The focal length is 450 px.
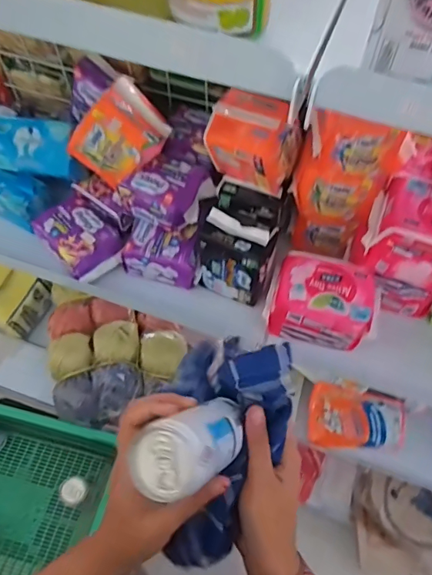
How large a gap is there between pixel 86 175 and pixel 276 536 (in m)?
0.56

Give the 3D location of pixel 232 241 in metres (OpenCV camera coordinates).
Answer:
(0.022, -0.057, 0.567)

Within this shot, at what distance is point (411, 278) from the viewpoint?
560mm

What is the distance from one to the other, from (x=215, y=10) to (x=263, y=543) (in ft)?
1.20

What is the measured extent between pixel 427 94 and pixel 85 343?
73.6 centimetres

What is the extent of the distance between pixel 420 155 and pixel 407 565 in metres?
1.08

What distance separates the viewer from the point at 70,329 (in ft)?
2.93

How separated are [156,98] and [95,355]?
0.47 meters

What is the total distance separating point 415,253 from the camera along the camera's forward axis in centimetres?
53.4

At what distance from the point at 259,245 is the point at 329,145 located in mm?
142

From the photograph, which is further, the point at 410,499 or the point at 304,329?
the point at 410,499

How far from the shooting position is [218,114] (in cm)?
57.2

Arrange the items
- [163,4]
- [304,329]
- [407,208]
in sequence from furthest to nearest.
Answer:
[304,329] → [407,208] → [163,4]

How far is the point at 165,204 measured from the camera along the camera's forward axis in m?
0.61

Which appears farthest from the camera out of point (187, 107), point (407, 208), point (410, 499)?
point (410, 499)

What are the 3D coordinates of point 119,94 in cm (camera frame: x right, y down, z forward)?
(-12.1, -24.3, 59.3)

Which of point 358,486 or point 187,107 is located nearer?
point 187,107

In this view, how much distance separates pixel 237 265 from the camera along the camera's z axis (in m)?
0.59

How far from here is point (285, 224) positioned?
701mm

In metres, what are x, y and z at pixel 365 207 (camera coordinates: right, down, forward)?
(0.201, -0.106, 0.600)

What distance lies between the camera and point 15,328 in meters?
1.00

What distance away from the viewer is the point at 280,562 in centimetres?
32.5

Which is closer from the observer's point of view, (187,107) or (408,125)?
(408,125)
